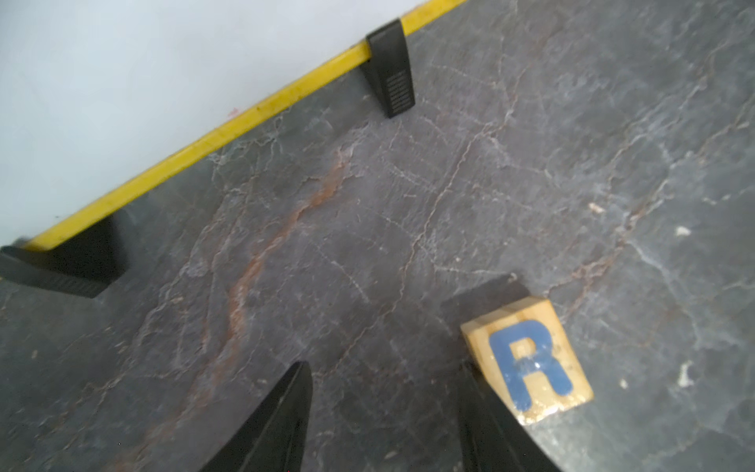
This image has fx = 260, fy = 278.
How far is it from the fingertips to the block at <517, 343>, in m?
About 0.049 m from the block at <517, 343>.
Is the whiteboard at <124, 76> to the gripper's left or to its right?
I'd say left.
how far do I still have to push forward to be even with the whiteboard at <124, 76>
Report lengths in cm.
2.5 cm forward.
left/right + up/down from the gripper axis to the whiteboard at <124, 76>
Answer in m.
Go 0.075 m left and 0.091 m up.
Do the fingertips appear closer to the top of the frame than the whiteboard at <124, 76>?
No.
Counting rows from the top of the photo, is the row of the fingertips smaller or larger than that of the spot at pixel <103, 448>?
The row number is smaller for the fingertips.
